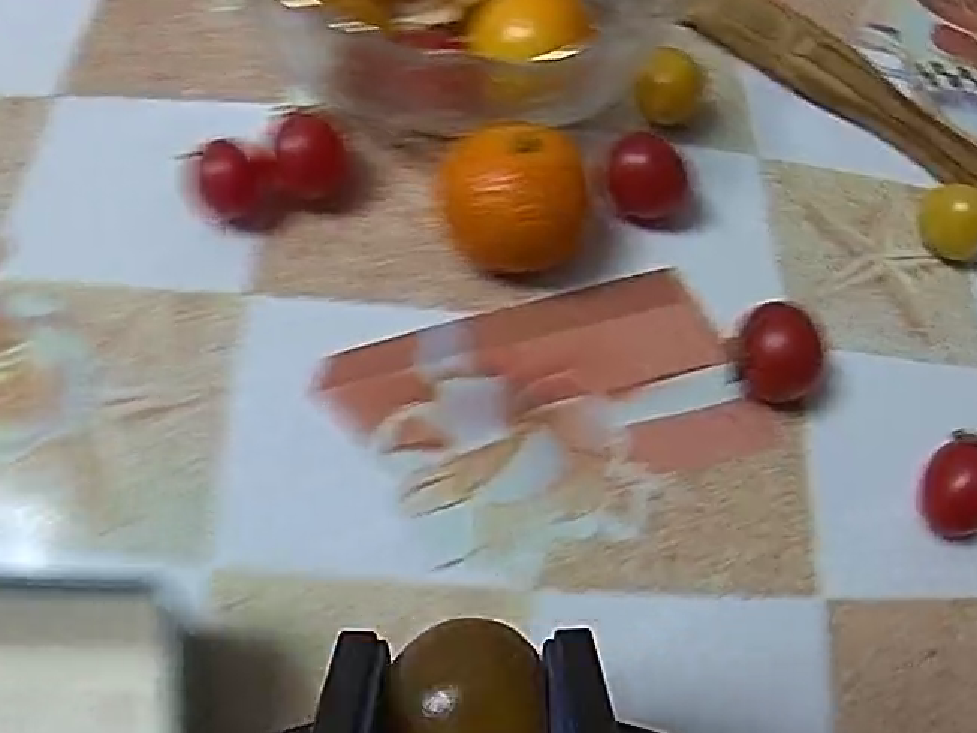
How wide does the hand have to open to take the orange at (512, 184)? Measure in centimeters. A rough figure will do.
I'd put it at 3 centimeters.
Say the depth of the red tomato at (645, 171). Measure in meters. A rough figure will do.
About 0.22 meters from the camera.
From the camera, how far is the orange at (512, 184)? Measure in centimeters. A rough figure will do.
Roughly 20 centimeters.
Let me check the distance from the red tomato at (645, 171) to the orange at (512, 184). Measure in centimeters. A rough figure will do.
Estimated: 4 centimeters.
